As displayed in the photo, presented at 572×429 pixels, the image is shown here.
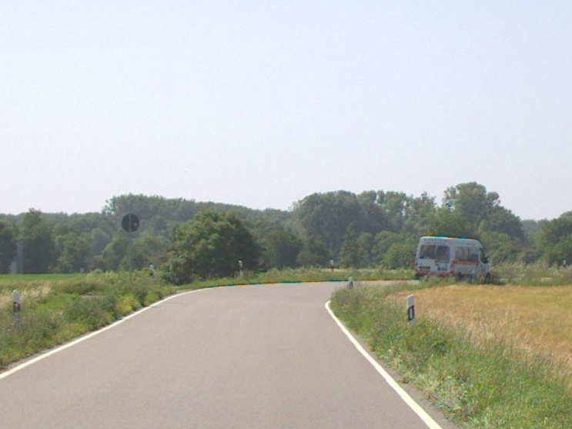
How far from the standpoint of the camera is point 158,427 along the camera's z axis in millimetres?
24654

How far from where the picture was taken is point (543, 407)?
23.5m

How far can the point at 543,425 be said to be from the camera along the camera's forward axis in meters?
22.4

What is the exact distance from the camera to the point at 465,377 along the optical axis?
31145mm

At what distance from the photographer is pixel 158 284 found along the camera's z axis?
7875cm

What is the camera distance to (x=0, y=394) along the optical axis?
3073cm
